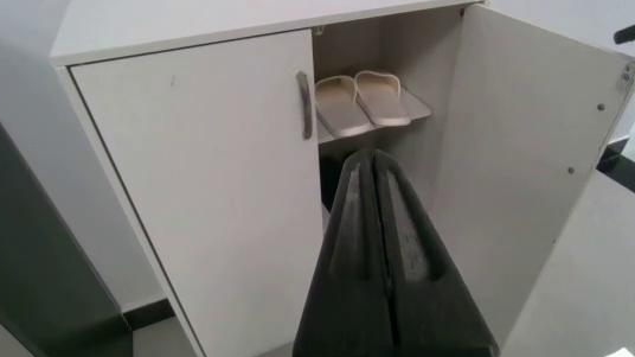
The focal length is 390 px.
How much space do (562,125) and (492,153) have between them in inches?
5.07

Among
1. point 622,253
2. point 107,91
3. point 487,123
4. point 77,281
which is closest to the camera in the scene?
point 107,91

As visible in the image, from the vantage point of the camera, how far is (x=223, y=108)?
1.529ft

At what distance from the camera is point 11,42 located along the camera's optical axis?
0.586 m

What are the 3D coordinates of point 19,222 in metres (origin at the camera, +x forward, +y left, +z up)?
(0.615, 0.458, -0.068)

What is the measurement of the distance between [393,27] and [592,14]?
696 millimetres

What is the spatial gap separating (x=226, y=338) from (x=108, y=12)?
547 mm

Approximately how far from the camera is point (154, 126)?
44.8 cm

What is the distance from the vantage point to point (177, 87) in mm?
433

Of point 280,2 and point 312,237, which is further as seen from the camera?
point 312,237

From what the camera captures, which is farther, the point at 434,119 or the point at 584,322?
the point at 584,322

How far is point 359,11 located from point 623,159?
61.09 inches

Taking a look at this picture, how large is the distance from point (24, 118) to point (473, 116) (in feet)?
2.370

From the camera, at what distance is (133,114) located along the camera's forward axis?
0.433 metres

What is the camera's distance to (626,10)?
1.032 metres

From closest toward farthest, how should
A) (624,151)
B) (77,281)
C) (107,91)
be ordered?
(107,91) → (77,281) → (624,151)

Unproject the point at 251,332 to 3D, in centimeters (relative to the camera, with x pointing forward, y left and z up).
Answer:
(72.0, 12.1, -28.7)

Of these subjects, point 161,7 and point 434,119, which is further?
point 434,119

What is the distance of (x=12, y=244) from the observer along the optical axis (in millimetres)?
578

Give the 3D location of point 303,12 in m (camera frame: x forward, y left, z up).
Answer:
(0.453, 0.015, 0.195)

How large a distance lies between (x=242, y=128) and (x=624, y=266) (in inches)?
46.05

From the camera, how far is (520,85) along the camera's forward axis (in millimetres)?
501

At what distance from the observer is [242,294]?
2.144ft
